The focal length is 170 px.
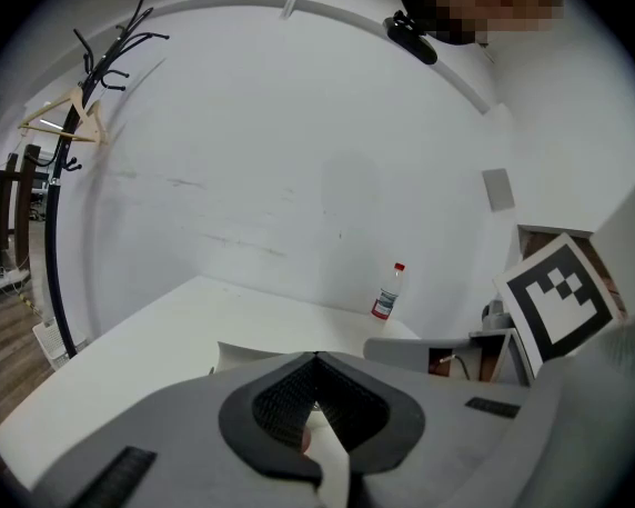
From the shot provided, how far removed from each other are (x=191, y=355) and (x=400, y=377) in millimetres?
307

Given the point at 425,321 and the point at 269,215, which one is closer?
the point at 269,215

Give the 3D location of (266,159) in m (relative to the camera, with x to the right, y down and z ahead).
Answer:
(-0.169, -0.321, 0.516)

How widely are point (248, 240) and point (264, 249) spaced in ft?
0.209

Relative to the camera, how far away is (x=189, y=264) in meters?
0.506

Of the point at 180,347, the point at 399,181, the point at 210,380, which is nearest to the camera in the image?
the point at 210,380

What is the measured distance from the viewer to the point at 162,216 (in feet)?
1.542

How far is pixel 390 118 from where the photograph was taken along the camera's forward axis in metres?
0.564

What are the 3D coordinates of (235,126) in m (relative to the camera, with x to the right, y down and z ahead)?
(-0.283, -0.455, 0.480)

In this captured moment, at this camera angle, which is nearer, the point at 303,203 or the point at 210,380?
the point at 210,380

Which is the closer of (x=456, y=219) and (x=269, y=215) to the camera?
(x=269, y=215)

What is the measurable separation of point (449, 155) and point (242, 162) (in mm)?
913

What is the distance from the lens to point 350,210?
58.3 centimetres

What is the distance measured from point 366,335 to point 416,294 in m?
0.364

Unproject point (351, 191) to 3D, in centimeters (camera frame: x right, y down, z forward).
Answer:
(12.0, -22.3, 57.6)

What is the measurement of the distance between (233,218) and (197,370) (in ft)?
1.496

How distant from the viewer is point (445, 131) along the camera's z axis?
61.6 cm

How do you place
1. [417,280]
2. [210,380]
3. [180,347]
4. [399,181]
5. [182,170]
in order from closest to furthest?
[210,380]
[180,347]
[182,170]
[399,181]
[417,280]

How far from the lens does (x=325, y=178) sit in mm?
556

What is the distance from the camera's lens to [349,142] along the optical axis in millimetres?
552

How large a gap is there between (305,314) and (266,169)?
19.34 inches

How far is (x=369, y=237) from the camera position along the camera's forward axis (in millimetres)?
606

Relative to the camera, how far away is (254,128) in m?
0.493
